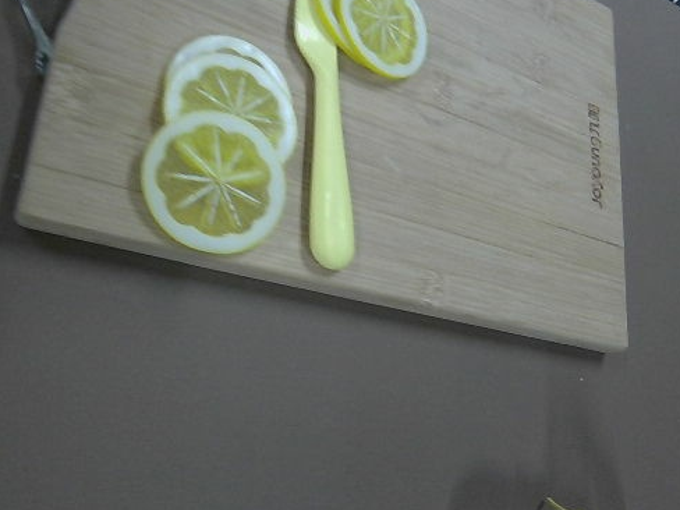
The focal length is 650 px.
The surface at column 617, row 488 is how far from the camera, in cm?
37.6 centimetres
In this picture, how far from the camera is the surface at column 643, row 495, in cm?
38.5 centimetres
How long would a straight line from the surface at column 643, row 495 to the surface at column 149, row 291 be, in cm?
31.2 centimetres
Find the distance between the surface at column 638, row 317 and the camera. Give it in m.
0.417 metres
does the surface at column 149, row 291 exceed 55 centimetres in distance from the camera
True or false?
False
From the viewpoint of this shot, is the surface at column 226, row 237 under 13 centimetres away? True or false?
False
